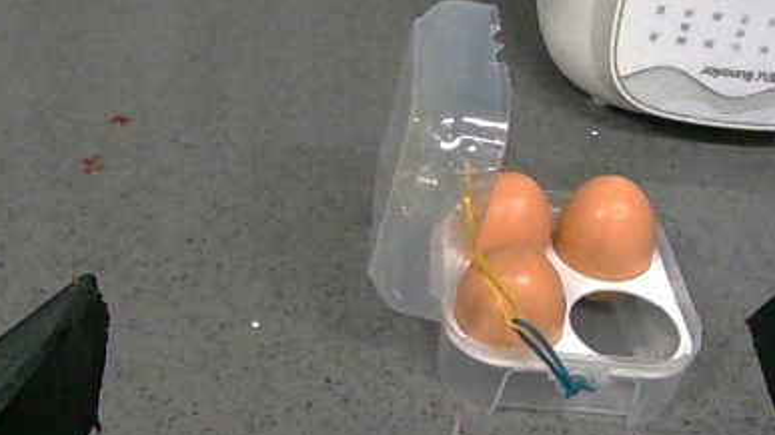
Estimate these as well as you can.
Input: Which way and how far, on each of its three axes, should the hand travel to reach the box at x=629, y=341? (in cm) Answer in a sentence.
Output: In gripper coordinates, the offset from the fingertips to the box is 9.9 centimetres to the right, 15.9 centimetres down and 15.7 centimetres forward.
